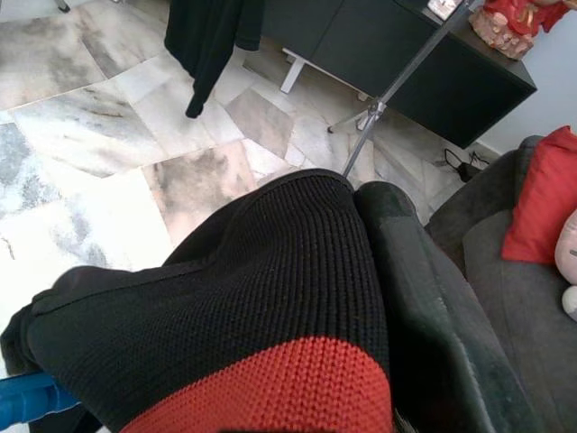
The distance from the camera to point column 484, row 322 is 6.9 centimetres.
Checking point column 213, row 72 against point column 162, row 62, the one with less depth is point column 213, row 72.
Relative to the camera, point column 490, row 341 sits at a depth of 6.9 centimetres.
